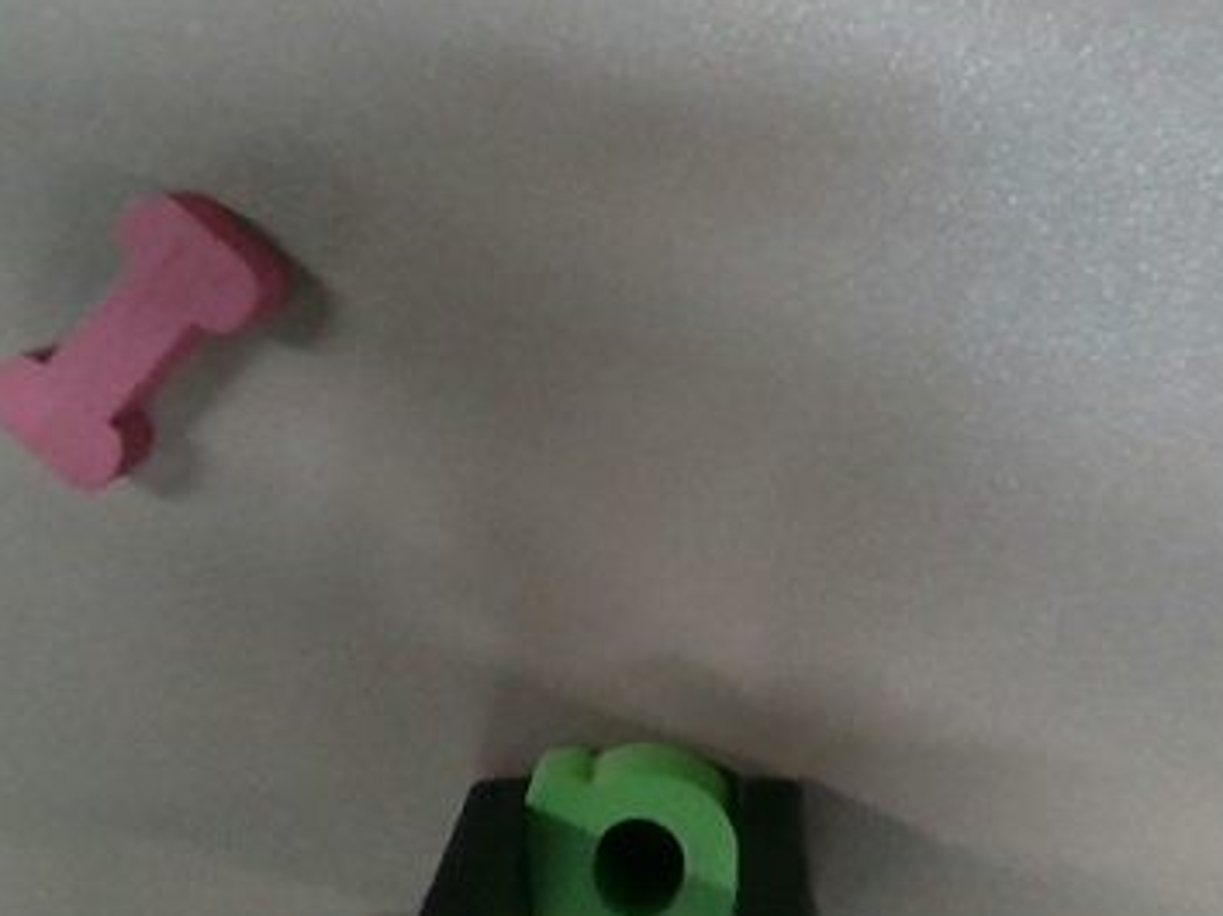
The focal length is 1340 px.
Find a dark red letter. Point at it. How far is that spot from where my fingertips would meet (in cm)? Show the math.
Where the fingertips would meet: at (634, 848), depth: about 16.4 cm
Dark red letter: at (129, 340), depth: about 14.1 cm
Ahead = object depth - fingertip depth = 14.1 - 16.4 = -2.3 cm
Right of the fingertips: about -5.2 cm
Down from the fingertips: about -6.2 cm
Distance = sqrt(ahead^2 + right^2 + down^2) = sqrt((-2.3)^2 + (-5.2)^2 + (-6.2)^2) = 8.4 cm
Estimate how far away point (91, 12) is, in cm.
14.3
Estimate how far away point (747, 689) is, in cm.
15.3
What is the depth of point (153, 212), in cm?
13.9
